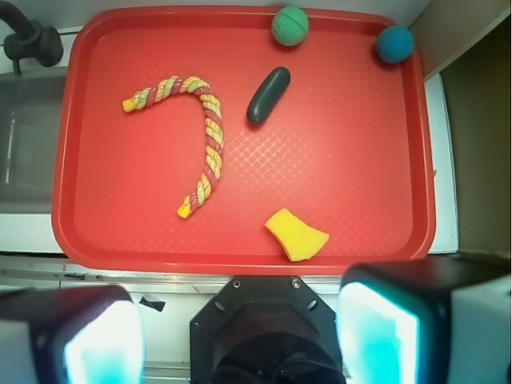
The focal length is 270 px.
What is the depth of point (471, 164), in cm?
28.0
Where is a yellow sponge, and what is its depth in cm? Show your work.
Location: (296, 234)
Edge pixels: (275, 213), (315, 253)
Span in the image = √((315 − 275)² + (253 − 213)²) = 57 px
Physical span ≈ 5.5 cm
Depth = focal length × physical span ÷ span in the image = 270 × 5.5 ÷ 57 = 26.1 cm
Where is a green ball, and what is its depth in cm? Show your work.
Location: (290, 26)
Edge pixels: (272, 26), (308, 26)
Span in the image = 308 − 272 = 36 px
Physical span ≈ 4.0 cm
Depth = focal length × physical span ÷ span in the image = 270 × 4.0 ÷ 36 = 30.0 cm
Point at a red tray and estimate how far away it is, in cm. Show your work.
Location: (352, 208)
Edge pixels: (58, 140), (429, 140)
Span in the image = 429 − 58 = 371 px
Physical span ≈ 40.7 cm
Depth = focal length × physical span ÷ span in the image = 270 × 40.7 ÷ 371 = 29.6 cm
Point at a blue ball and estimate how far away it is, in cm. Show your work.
Location: (394, 44)
Edge pixels: (376, 44), (414, 44)
Span in the image = 414 − 376 = 38 px
Physical span ≈ 4.1 cm
Depth = focal length × physical span ÷ span in the image = 270 × 4.1 ÷ 38 = 29.1 cm
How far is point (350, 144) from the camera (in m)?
0.29
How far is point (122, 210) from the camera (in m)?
0.28
